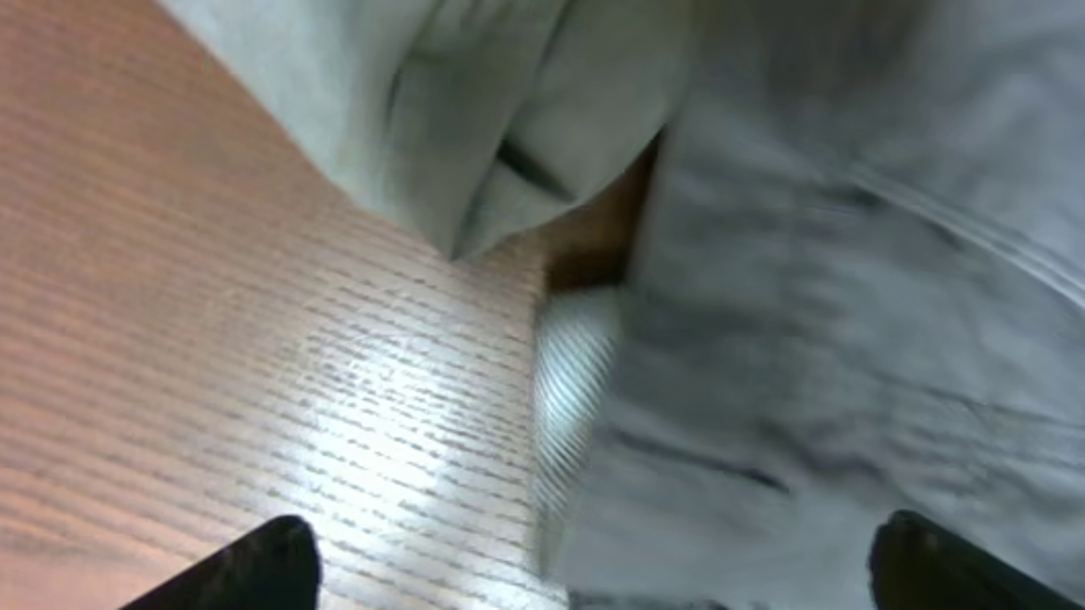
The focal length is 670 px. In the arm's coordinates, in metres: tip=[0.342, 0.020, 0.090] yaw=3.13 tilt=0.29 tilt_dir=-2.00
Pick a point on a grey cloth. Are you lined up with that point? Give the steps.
Grey cloth: at (936, 331)
Going straight down, the gripper lands at: (551, 363)
Gap right in the image ≈ 0.118 m
Gap up in the image ≈ 0.007 m
Image right, in the arm's axes = (cos(yaw), sin(yaw)) = (cos(3.13), sin(3.13)) = (-1.000, 0.012)
Image up, in the arm's axes = (-sin(yaw), cos(yaw)) = (-0.012, -1.000)
Move = gap right × image right + gap up × image up = 0.118 × (-1.000, 0.012) + 0.007 × (-0.012, -1.000) = (-0.118, -0.006) m
Target = tip + move = (0.342, 0.020) + (-0.118, -0.006) = (0.224, 0.014) m
Distance to move = √((-0.118)² + (-0.006)²) = 0.118 m
Lined up (within 0.02 m)? 0.118 ≥ 0.02, so no
